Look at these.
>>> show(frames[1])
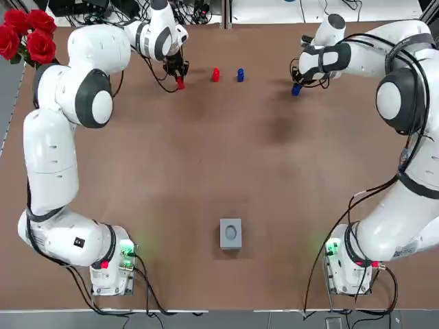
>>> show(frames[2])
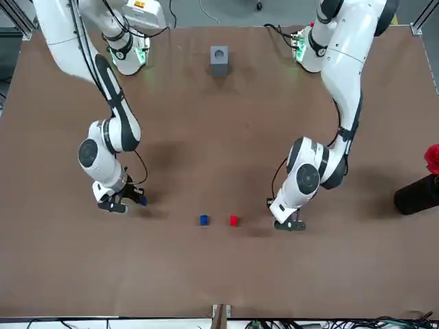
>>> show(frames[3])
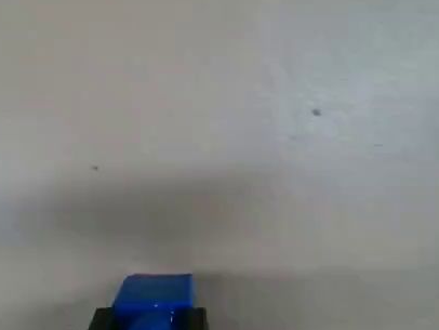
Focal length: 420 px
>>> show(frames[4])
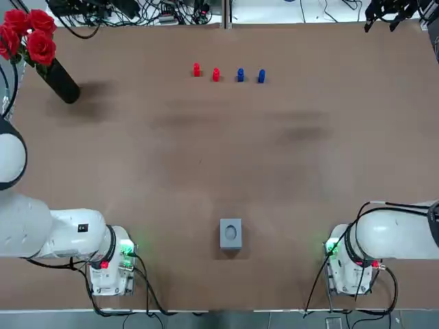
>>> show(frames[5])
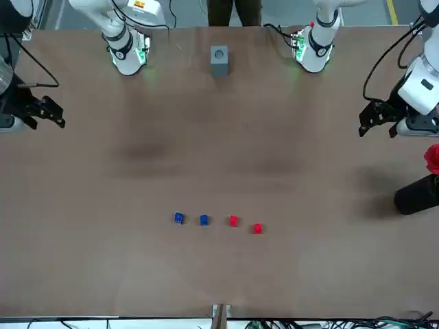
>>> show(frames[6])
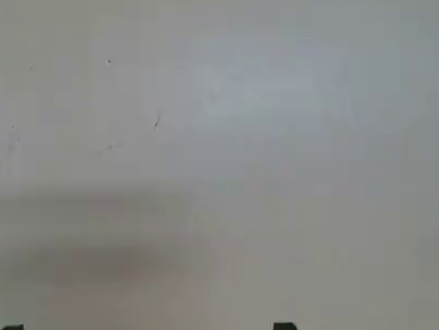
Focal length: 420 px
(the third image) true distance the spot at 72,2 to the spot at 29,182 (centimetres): 8.7
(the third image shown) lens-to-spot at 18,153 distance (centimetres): 19.2
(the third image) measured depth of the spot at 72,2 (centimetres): 19.0
